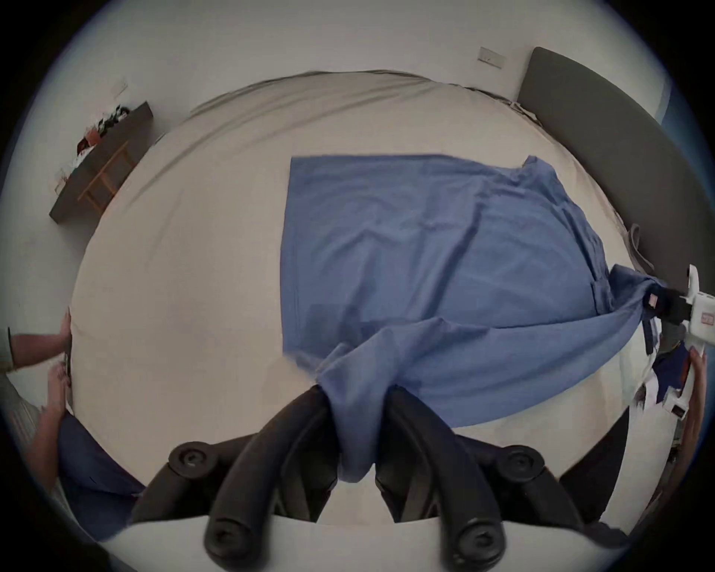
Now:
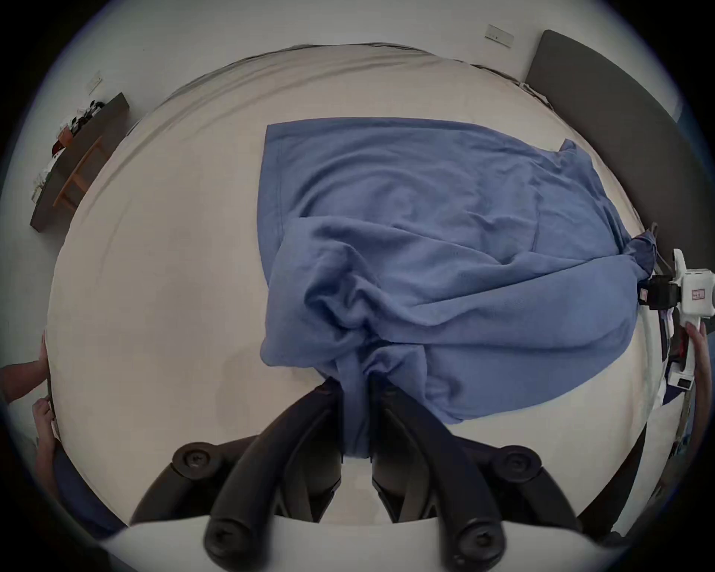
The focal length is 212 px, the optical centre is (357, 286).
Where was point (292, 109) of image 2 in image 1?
[308, 146]
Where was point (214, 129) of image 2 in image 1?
[249, 156]
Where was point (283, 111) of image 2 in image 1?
[301, 147]
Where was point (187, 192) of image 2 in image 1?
[235, 204]
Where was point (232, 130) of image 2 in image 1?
[264, 160]
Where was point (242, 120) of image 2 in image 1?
[271, 151]
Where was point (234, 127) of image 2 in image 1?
[265, 158]
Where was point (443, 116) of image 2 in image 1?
[420, 149]
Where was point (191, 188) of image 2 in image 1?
[238, 202]
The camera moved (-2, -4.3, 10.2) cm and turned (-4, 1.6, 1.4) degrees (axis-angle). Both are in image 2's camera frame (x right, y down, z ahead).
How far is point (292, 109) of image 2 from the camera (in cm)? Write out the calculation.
In image 1: (308, 146)
Lens distortion: too large to triangulate
Depth by eye ≈ 21.7 cm
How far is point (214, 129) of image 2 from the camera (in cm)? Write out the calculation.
In image 1: (249, 156)
Lens distortion: too large to triangulate
Depth by eye ≈ 20.9 cm
